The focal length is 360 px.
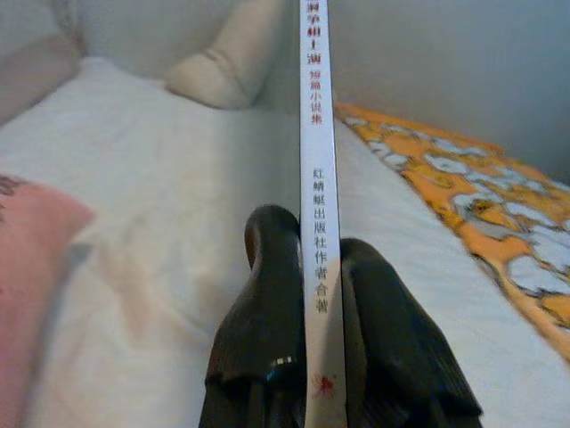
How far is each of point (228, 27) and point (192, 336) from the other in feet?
2.968

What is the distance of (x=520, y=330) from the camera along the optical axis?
470mm

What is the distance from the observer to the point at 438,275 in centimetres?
53.7

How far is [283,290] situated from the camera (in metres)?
0.068

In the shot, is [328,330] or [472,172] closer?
[328,330]

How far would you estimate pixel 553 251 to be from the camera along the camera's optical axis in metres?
0.712

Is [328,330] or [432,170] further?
[432,170]

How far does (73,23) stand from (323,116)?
1.096 m

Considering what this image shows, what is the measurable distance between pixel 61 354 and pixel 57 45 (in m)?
0.827

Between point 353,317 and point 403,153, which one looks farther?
point 403,153

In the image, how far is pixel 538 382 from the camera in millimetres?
398

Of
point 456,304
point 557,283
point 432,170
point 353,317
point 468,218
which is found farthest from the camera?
point 432,170

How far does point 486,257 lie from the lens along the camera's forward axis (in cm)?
61.1

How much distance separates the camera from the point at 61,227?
267mm

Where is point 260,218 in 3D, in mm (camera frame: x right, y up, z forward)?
(-7, -1, 92)

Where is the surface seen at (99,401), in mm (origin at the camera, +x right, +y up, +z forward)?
(-131, -130, 252)

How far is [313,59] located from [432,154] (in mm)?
1083

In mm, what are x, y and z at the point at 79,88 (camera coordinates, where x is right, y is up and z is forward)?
(-468, 283, 811)

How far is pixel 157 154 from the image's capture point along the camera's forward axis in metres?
0.622

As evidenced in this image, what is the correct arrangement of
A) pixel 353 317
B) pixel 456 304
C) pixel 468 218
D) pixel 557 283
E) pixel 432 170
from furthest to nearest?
1. pixel 432 170
2. pixel 468 218
3. pixel 557 283
4. pixel 456 304
5. pixel 353 317

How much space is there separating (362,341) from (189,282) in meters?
0.338

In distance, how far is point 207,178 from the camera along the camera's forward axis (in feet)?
1.949

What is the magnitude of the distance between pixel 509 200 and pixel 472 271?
18.06 inches
